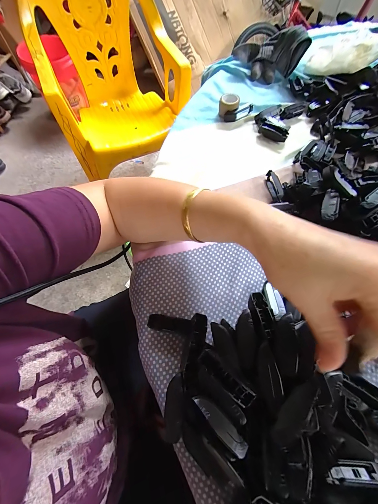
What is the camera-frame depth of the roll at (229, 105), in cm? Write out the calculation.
Opposite edges: (223, 94), (223, 118)
True size across the view ≈ 4.2 cm
Size in the image = 118 - 94 = 24 px
Focal length ≈ 220 px
Depth = focal length · true size / size in the image = 220 · 4.2 / 24 = 38.5 cm
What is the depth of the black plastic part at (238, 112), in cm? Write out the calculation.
Opposite edges: (223, 119), (253, 107)
True size across the view ≈ 5.6 cm
Size in the image = √((253 - 223)² + (119 - 107)²) = 32 px
Depth = focal length · true size / size in the image = 220 · 5.6 / 32 = 38.5 cm
